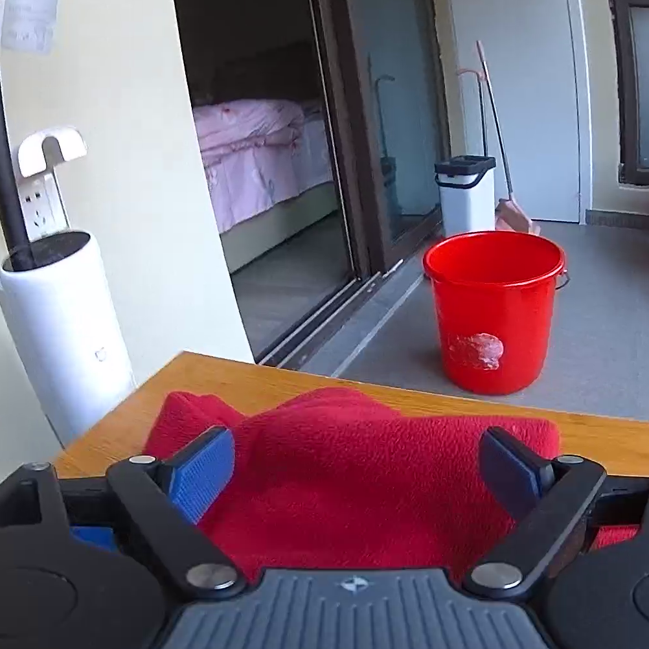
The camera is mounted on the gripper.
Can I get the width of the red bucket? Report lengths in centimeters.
About 28.1 cm.
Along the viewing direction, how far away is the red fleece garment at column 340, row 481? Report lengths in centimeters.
About 20.1 cm.
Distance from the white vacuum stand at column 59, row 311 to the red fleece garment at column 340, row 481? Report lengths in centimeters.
About 32.8 cm.
